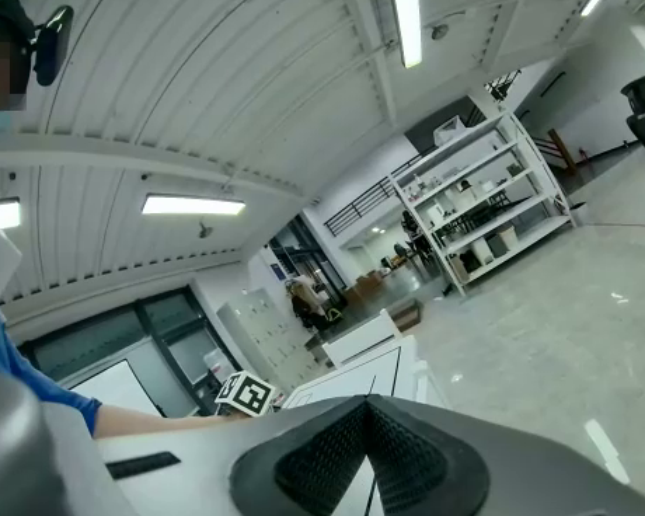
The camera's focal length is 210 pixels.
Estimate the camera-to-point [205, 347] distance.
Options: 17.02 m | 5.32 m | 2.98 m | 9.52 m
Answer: 2.98 m
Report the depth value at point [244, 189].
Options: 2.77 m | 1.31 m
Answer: 2.77 m
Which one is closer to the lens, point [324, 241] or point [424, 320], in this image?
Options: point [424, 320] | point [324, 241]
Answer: point [424, 320]
